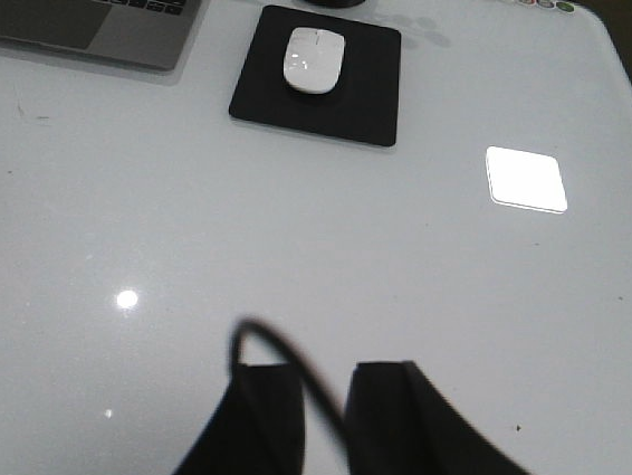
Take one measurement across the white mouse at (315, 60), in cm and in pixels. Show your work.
Physical size ~ 5.7 cm
Edges: (285, 55), (340, 65)
Apparent size = sqrt((340 - 285)**2 + (65 - 55)**2) = 56 px
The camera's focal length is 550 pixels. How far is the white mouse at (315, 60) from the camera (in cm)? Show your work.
Depth = focal length * physical size / apparent size = 550 * 5.7 / 56 = 56.0 cm
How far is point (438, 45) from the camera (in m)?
0.65
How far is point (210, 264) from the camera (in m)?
0.42
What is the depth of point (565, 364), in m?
0.41
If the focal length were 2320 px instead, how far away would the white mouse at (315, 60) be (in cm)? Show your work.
Depth = focal length * physical size / apparent size = 2320 * 5.7 / 56 = 236.1 cm
